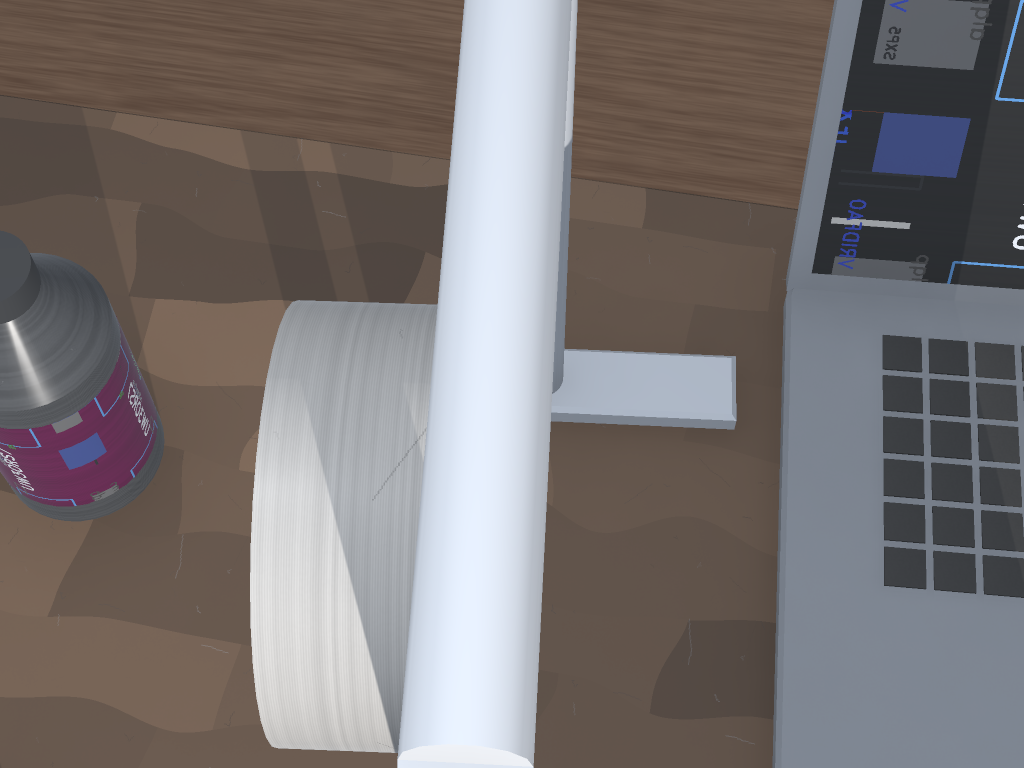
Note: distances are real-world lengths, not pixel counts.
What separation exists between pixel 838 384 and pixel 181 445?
0.271m

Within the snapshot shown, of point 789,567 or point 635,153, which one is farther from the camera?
point 635,153

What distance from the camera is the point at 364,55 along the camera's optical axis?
1.599 meters

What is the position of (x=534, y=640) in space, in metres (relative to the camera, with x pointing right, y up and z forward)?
(0.003, -0.034, 0.222)

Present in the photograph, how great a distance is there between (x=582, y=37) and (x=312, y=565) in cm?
134.5

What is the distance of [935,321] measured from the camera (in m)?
0.698

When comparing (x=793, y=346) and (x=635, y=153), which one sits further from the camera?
(x=635, y=153)

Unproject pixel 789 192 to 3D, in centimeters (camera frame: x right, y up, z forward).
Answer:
(25.3, 17.4, 152.1)

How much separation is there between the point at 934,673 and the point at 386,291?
0.906 ft

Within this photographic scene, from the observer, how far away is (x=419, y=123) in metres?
1.561

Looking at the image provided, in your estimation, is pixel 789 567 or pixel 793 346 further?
pixel 793 346

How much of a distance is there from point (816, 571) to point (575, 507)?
0.099m

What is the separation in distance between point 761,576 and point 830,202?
0.153m

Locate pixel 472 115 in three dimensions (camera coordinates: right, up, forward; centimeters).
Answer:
(-0.6, 4.1, 25.7)

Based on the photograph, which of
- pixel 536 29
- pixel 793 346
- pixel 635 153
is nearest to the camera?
pixel 536 29

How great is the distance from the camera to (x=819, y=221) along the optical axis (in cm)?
68.1

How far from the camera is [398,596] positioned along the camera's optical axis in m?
0.317

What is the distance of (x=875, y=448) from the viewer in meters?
0.671

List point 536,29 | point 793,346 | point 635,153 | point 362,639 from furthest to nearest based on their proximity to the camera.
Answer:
point 635,153, point 793,346, point 362,639, point 536,29

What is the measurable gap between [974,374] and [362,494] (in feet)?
1.407

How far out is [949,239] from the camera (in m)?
0.681

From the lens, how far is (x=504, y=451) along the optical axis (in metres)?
0.229

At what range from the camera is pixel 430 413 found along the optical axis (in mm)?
239
